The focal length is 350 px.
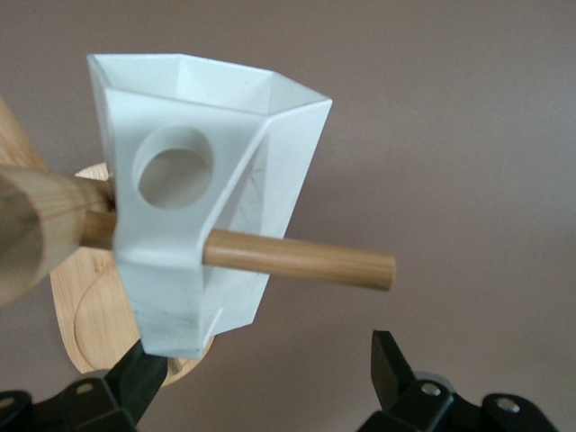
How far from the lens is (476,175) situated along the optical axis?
475 mm

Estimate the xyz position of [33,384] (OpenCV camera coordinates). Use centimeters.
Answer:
(-22.9, 14.7, 30.9)

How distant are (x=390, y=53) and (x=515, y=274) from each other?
0.372 m

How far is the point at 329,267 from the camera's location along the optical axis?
0.090m

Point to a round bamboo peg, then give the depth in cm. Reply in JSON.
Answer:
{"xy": [297, 259], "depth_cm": 9.0}

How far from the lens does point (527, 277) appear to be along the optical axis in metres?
0.530

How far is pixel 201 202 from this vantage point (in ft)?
0.280

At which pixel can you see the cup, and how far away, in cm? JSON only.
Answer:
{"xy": [194, 230], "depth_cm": 8.2}

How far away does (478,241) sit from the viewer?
0.487 metres

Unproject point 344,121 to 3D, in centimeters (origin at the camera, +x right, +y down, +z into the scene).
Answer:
(6.1, -11.2, 39.7)

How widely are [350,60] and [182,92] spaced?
12.35 inches

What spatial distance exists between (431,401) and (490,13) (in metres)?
0.538

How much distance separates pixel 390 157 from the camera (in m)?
0.423

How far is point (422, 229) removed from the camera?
1.476 feet

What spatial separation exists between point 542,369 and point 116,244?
2.295 ft

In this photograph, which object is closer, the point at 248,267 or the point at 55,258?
the point at 55,258

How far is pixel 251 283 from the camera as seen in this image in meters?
0.156

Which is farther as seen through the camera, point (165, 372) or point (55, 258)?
point (165, 372)
